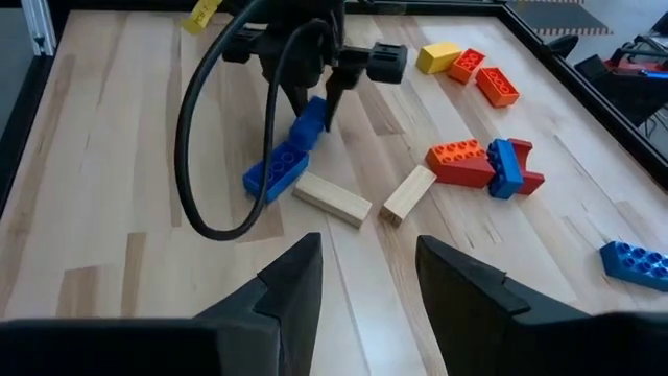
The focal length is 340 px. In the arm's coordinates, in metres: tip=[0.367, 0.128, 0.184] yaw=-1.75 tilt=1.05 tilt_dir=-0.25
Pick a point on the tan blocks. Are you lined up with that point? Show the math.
Tan blocks: pixel (333, 198)
Going straight down, the gripper lands at: (325, 369)
Offset right in the image ≈ 0.002 m
Offset up in the image ≈ 0.146 m
Image right, in the arm's axes = (cos(yaw), sin(yaw)) = (cos(-1.75), sin(-1.75)) = (-0.178, -0.984)
Image up, in the arm's axes = (-sin(yaw), cos(yaw)) = (0.984, -0.178)
Move = offset right × image right + offset up × image up = 0.002 × (-0.178, -0.984) + 0.146 × (0.984, -0.178) = (0.143, -0.028) m
New position = tip + move = (0.367, 0.128) + (0.143, -0.028) = (0.510, 0.100) m
Length of the move = √(0.143² + (-0.028)²) = 0.146 m
Lined up (within 0.02 m)? 0.146 ≥ 0.02, so no
